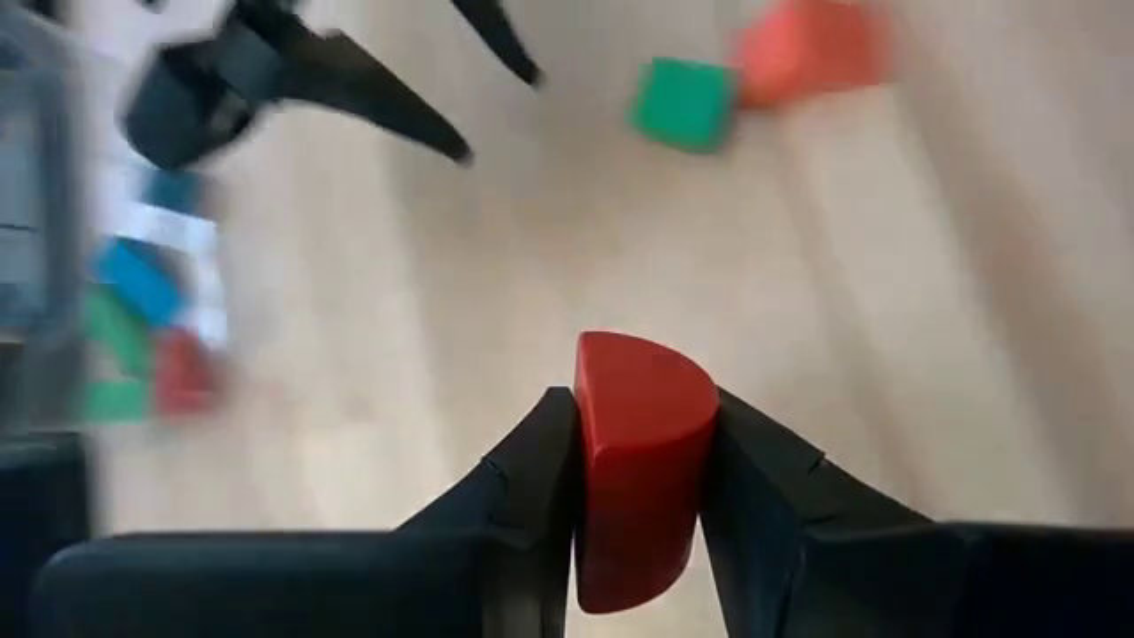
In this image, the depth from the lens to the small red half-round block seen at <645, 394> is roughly 8.9 centimetres.
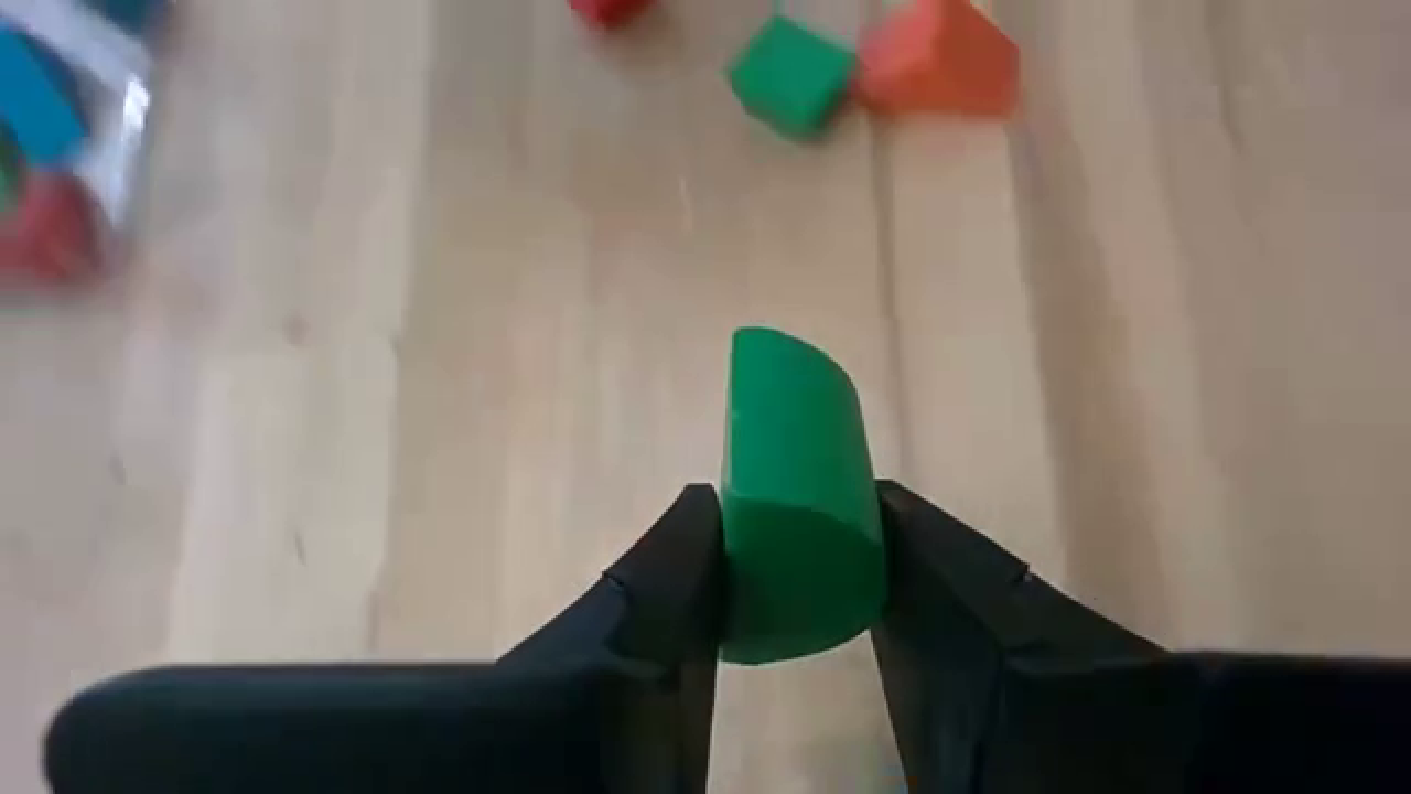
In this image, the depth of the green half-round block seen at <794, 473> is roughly 8.8 centimetres.
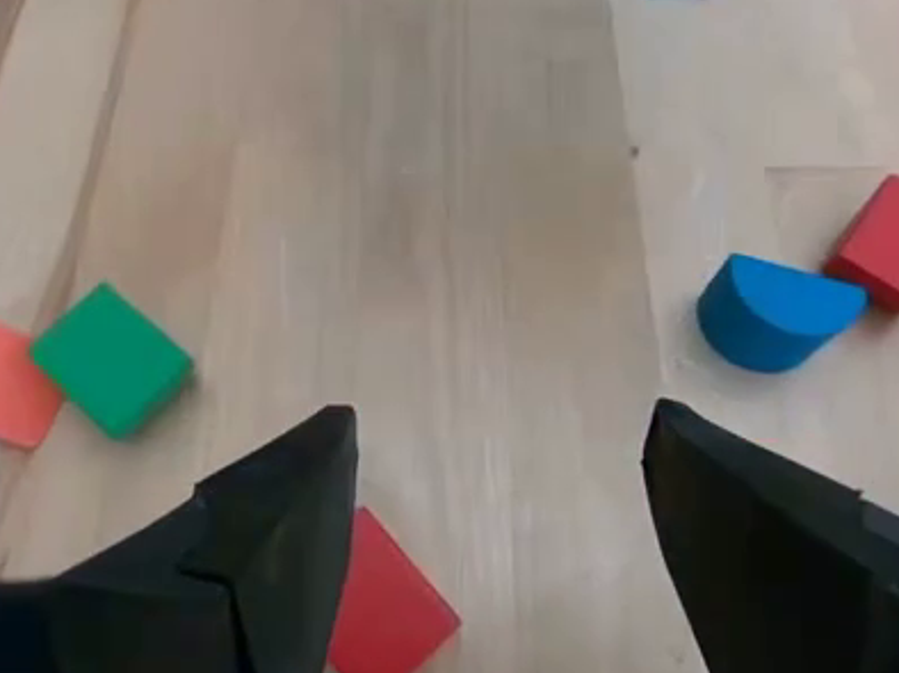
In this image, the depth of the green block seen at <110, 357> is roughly 20.7 centimetres.
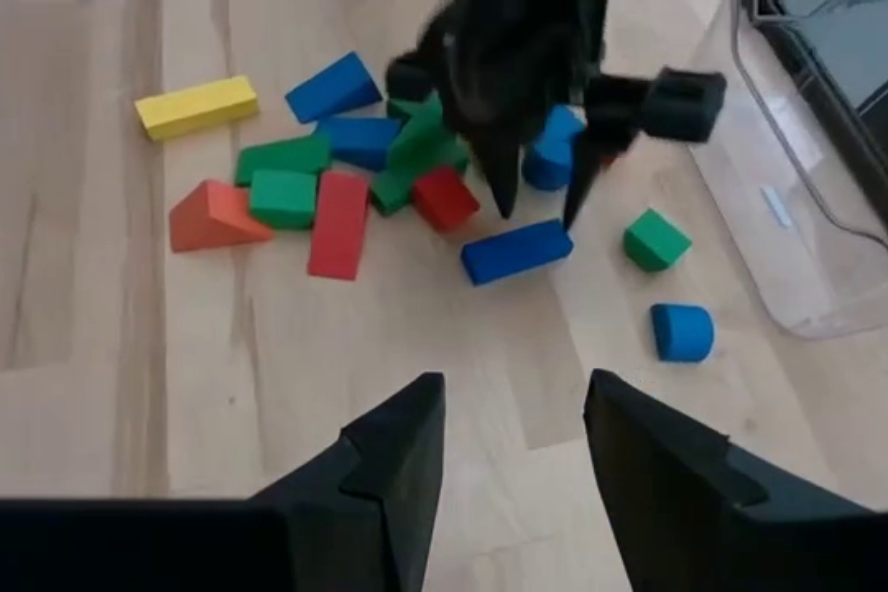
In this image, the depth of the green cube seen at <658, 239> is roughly 36.1 centimetres.
